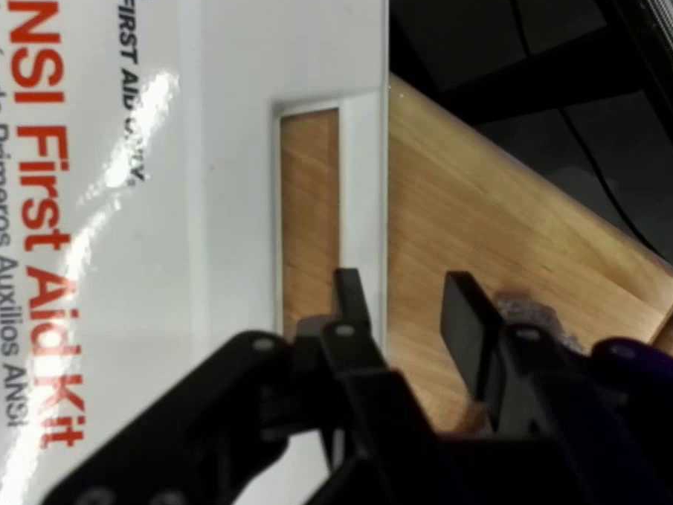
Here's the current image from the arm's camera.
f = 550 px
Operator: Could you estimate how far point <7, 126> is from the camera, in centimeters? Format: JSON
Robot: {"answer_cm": 19.4}
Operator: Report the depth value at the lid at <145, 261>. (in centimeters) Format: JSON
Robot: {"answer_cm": 20.6}
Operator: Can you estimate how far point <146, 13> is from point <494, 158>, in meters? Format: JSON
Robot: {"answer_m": 0.144}
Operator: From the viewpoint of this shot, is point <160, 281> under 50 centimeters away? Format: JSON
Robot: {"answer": true}
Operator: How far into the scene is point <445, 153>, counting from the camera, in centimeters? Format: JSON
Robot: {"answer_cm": 21.9}
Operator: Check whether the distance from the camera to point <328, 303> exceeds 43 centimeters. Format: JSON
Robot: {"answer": false}
